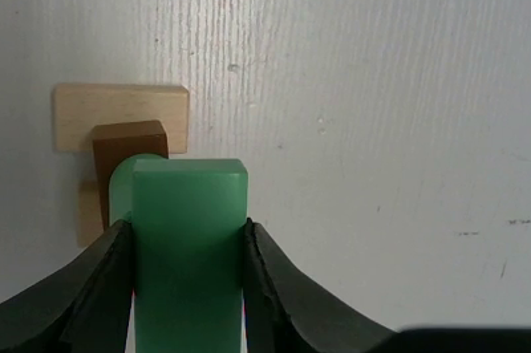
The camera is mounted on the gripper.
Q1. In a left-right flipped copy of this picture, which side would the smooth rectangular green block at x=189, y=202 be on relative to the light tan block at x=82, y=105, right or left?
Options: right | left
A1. left

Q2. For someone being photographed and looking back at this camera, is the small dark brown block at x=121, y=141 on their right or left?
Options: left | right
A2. right

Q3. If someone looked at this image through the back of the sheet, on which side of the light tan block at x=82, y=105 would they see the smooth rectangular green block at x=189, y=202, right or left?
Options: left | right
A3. left

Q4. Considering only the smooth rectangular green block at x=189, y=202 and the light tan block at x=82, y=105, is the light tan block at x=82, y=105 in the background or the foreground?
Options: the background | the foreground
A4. the background

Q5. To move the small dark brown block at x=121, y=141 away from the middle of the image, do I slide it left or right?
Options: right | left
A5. left

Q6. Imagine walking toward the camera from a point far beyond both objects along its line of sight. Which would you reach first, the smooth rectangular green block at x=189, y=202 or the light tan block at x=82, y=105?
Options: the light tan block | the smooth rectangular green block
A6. the light tan block

